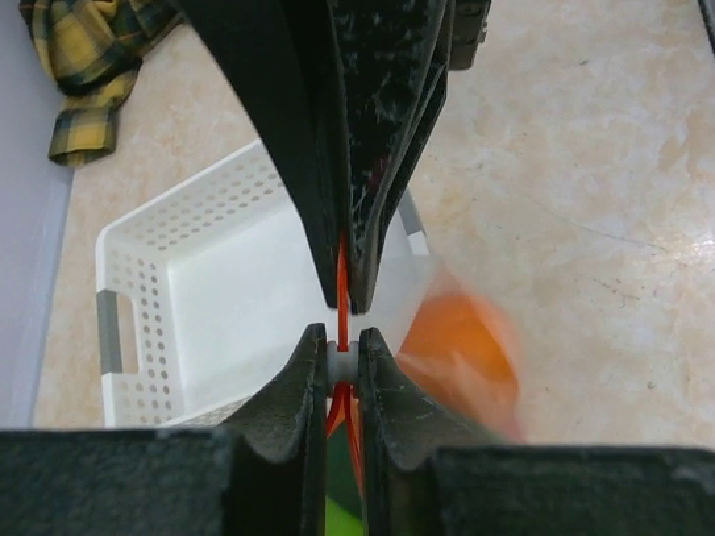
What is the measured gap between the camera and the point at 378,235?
159mm

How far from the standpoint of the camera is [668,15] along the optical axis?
0.412 m

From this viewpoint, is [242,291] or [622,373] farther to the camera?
[242,291]

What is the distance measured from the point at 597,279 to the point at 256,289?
29.5cm

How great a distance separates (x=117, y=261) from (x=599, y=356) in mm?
426

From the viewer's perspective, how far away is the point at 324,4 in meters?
0.097

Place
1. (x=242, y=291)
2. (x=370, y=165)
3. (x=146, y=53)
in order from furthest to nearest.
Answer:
(x=146, y=53) → (x=242, y=291) → (x=370, y=165)

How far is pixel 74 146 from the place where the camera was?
63.9 cm

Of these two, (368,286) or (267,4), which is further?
(368,286)

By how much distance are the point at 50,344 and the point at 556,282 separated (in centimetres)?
55.7

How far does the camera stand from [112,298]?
0.466 metres

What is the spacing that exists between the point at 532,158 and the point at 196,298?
0.342 metres

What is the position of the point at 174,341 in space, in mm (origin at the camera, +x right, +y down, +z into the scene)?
(-184, 74, 510)

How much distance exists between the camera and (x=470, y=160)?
444mm

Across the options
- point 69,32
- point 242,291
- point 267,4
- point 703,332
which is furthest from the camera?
point 69,32

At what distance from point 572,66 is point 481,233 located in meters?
0.161

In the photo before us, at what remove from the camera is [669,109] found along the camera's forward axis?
1.279ft

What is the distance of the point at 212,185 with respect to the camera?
0.468m

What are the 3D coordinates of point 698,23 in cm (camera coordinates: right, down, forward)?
(26.2, -18.8, 40.1)

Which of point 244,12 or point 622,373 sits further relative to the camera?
point 622,373

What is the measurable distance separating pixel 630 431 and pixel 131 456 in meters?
0.374

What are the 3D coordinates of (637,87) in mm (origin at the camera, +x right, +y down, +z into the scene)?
(218, -140, 405)

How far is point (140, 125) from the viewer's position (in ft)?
2.117
